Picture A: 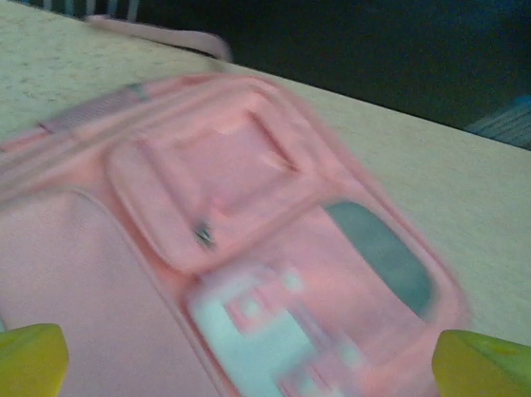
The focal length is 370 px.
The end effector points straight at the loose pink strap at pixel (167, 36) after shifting eight centimetres left and six centimetres up.
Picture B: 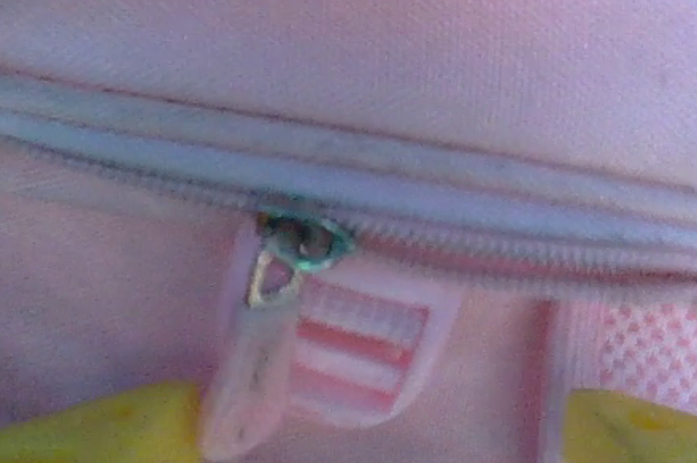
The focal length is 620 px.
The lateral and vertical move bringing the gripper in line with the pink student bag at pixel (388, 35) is zero centimetres right and six centimetres up.
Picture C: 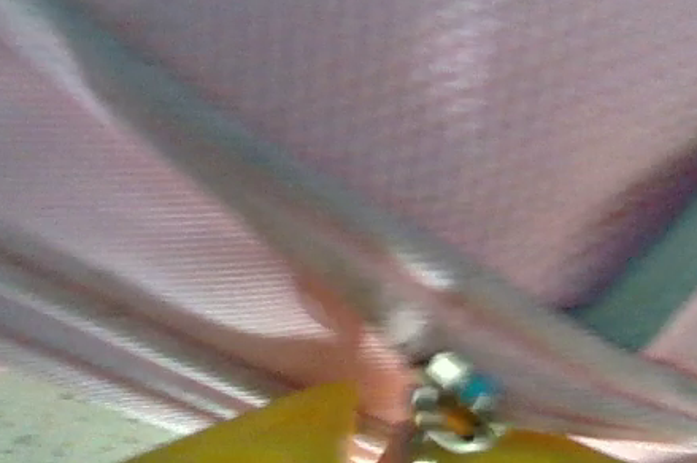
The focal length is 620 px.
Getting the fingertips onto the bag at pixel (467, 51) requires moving one centimetre right, six centimetres up and zero centimetres forward.
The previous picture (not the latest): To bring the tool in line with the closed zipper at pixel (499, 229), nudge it right.
